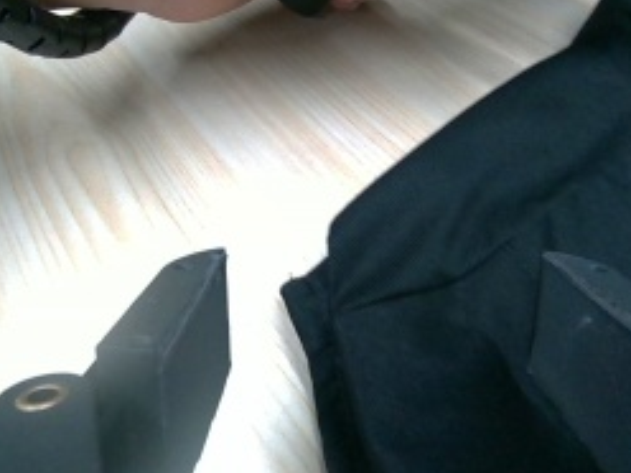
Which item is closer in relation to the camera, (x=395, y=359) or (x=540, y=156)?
(x=395, y=359)

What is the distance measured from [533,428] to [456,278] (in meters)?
0.041

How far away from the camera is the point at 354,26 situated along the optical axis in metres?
0.201

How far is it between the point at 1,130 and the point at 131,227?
0.070m

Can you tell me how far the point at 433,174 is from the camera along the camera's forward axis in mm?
157

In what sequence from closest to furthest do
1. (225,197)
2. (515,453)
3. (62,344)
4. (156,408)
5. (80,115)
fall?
(156,408) → (515,453) → (62,344) → (225,197) → (80,115)

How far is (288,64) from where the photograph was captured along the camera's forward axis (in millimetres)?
193

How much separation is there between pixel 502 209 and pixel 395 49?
0.248 ft

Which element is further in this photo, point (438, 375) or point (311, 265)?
point (311, 265)

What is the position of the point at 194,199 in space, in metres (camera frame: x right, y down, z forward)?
(-0.035, -0.011, 0.164)

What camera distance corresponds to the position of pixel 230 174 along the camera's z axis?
0.168 metres

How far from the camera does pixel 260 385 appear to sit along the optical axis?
5.09 inches

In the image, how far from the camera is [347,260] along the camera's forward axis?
145 millimetres

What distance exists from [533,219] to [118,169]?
12.4cm

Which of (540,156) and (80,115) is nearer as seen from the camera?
(540,156)

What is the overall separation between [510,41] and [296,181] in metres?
0.090

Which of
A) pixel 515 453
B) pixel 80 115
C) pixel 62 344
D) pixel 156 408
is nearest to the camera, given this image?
pixel 156 408

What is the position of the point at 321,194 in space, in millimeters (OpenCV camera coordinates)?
(2, -12, 160)

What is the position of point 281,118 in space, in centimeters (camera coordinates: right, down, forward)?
(-1.1, -3.8, 17.9)

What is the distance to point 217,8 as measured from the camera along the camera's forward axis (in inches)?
7.22

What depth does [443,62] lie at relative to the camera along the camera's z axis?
185 mm

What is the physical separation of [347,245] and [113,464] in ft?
0.289

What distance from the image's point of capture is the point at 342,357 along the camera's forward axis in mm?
129
